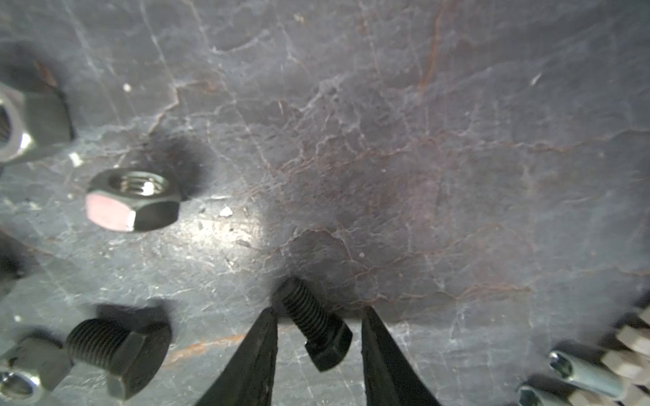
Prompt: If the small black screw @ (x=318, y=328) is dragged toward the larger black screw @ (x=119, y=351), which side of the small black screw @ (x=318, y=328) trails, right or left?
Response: Right.

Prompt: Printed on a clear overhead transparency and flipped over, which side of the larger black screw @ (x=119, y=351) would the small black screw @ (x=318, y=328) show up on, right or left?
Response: Left.

